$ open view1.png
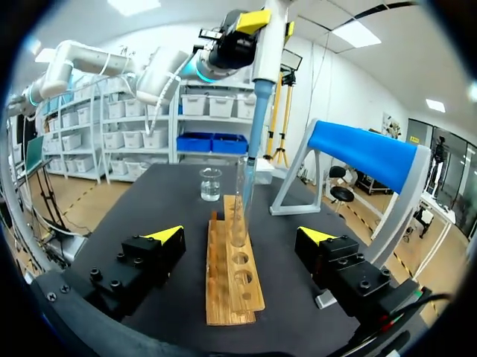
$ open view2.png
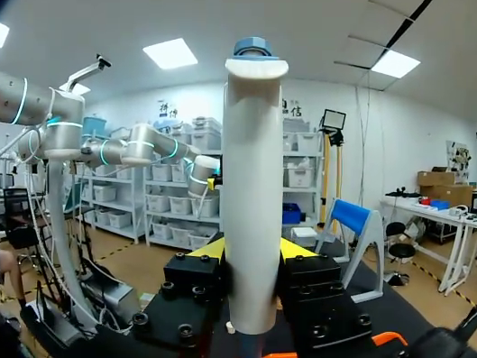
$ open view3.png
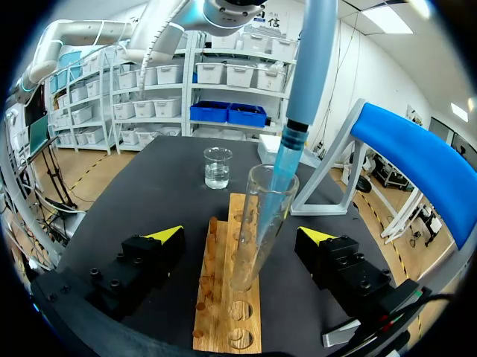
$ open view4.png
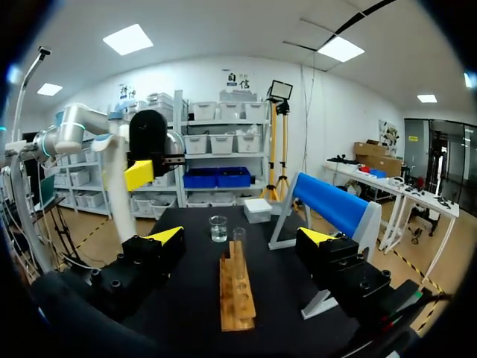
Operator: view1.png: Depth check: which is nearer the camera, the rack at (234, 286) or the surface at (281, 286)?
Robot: rack at (234, 286)
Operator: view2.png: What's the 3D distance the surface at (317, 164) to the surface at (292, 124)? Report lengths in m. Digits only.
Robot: 0.705
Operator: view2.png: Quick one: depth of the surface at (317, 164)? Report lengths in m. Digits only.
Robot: 2.398
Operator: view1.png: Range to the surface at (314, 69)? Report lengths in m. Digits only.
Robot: 2.063
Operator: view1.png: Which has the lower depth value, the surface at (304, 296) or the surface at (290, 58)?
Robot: surface at (304, 296)
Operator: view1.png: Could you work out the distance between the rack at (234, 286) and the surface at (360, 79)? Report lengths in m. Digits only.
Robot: 3.933
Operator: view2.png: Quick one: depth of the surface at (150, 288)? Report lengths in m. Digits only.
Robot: 1.457
